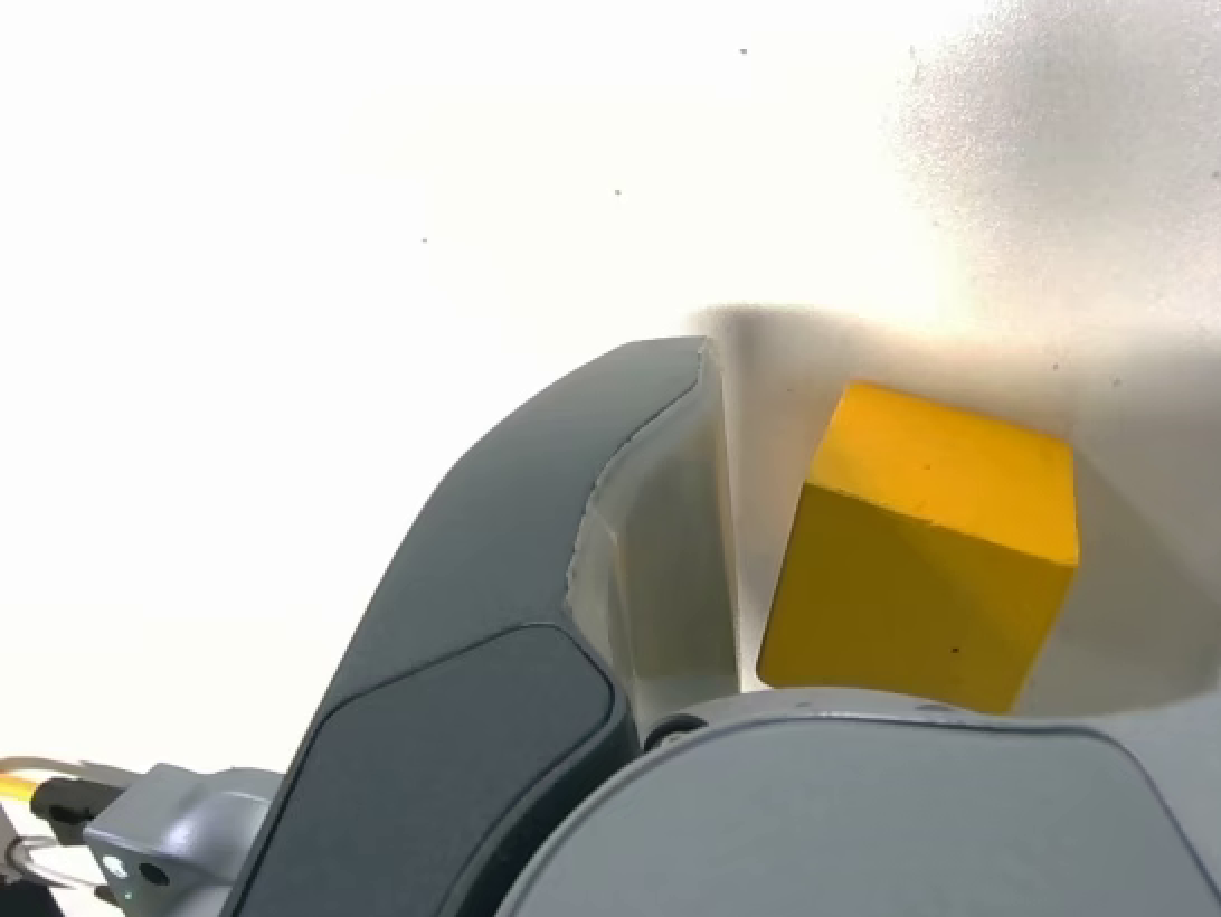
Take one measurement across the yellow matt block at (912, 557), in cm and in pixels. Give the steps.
Real span: about 3.9 cm
Edges: (793, 527), (1063, 597)
Span in the image = sqrt((1063 - 793)^2 + (597 - 527)^2) = 279 px
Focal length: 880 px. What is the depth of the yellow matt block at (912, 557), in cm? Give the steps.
Distance from the camera = focal length * real span / span in the image = 880 * 3.9 / 279 = 12.3 cm
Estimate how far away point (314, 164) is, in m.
0.18
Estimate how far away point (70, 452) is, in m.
0.24
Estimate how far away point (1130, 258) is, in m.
0.14
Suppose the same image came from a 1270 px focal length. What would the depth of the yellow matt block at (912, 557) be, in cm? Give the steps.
Distance from the camera = focal length * real span / span in the image = 1270 * 3.9 / 279 = 17.8 cm
